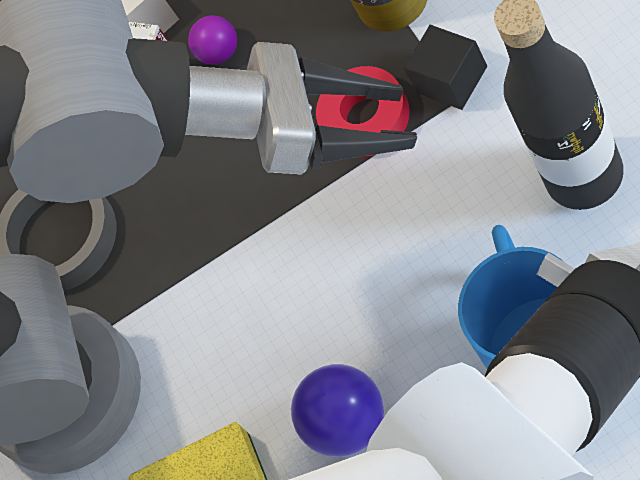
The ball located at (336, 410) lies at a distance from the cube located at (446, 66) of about 0.29 m.
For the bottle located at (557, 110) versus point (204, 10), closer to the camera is the bottle located at (557, 110).
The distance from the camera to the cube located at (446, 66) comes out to 1.42 m.
